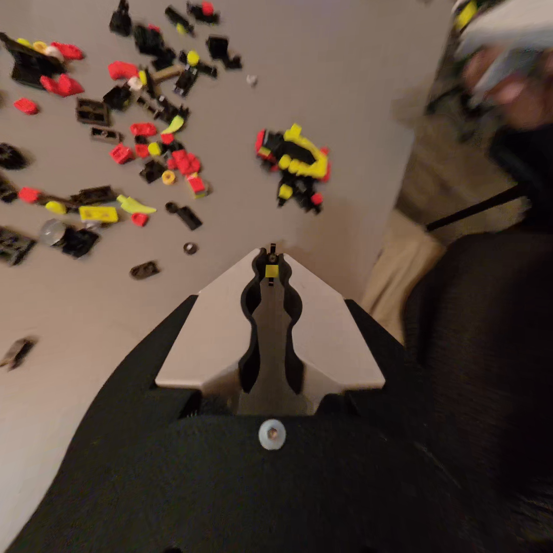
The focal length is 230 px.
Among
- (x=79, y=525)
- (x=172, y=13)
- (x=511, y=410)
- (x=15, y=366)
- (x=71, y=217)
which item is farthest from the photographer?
(x=172, y=13)

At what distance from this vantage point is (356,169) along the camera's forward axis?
23.3 centimetres

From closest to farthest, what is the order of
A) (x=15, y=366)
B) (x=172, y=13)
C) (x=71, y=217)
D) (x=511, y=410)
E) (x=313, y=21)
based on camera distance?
1. (x=15, y=366)
2. (x=71, y=217)
3. (x=511, y=410)
4. (x=172, y=13)
5. (x=313, y=21)

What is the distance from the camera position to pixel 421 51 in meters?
0.325

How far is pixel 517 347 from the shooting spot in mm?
173

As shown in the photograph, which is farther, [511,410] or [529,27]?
[511,410]

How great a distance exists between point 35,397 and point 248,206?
162 millimetres

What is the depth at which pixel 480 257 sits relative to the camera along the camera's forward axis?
229 mm

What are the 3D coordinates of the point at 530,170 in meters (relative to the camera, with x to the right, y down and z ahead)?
(0.297, -0.124, 0.271)

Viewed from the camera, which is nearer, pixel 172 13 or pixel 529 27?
pixel 529 27

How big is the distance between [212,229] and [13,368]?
12.5 cm

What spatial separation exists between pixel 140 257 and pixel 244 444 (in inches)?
5.20

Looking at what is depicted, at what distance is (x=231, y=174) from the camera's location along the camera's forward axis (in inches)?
7.05

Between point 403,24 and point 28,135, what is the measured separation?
1.490 feet

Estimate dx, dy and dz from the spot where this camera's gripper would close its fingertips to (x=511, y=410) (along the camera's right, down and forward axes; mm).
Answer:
(160, 106, 5)

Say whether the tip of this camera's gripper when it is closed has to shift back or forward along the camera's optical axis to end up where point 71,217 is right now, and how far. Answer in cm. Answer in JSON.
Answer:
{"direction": "back", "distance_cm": 1.9}

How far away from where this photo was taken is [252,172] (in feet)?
0.612

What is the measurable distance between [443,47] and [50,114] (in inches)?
19.98

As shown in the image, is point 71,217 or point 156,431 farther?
point 71,217

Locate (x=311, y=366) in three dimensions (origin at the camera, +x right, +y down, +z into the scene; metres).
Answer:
(0.010, 0.027, 0.068)

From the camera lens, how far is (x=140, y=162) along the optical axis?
0.155m

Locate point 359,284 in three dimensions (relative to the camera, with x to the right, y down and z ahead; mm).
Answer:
(74, 8, 206)

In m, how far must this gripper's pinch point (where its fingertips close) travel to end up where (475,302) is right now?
0.186

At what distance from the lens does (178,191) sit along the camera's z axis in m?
0.161

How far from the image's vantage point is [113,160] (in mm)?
149

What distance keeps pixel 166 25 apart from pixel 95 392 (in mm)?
266

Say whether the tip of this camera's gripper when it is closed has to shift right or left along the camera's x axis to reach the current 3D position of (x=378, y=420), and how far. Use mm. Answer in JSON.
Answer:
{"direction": "right", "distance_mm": 25}
